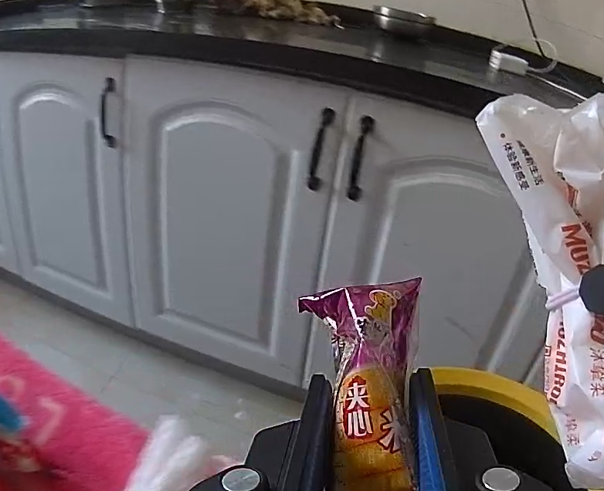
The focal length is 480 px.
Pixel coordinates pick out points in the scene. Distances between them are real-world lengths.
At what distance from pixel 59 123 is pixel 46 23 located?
0.722 ft

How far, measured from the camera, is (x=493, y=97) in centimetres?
54.8

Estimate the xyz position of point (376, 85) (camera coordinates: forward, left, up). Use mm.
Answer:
(599, -94, 213)

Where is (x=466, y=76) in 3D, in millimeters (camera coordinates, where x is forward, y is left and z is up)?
(609, -223, 241)

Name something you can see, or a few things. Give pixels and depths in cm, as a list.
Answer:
- pink cartoon-print blanket [2, 374]: 30.8 cm
- pale tiled floor [239, 391]: 102.5 cm

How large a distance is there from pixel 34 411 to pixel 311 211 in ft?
1.727

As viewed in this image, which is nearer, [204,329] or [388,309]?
[388,309]

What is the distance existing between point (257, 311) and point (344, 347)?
77.8 centimetres

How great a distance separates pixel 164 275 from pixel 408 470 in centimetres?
87.8

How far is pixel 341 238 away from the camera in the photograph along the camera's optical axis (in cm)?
74.3

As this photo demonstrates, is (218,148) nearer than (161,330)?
Yes

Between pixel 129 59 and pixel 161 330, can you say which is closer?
pixel 129 59

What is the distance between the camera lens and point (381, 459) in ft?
0.298

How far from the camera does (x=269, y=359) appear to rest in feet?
3.045

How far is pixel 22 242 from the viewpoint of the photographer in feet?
3.454

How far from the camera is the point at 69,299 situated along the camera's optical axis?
1.080 metres

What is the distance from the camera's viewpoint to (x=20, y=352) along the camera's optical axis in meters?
0.335

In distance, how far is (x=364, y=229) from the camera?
723mm
